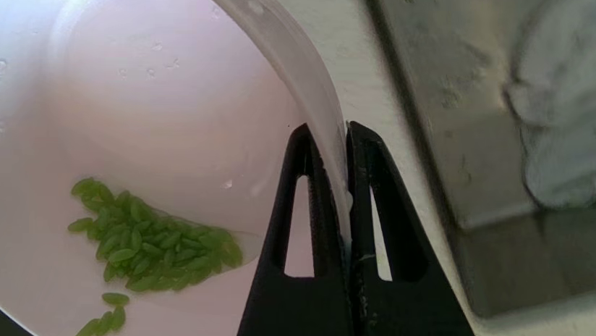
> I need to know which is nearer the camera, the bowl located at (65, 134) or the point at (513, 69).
bowl located at (65, 134)
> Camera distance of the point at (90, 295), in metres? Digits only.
0.192
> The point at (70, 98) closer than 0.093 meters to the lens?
No
